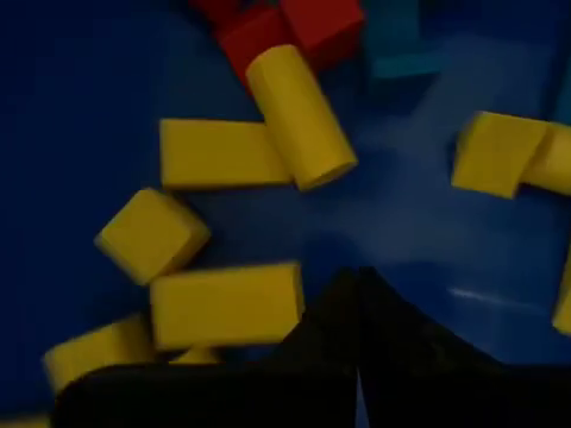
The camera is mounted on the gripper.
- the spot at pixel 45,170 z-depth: 20.7 cm
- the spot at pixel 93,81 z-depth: 20.8 cm
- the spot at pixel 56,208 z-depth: 20.6 cm
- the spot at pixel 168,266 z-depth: 16.7 cm
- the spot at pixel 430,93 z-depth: 18.3 cm
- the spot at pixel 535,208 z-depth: 17.5 cm
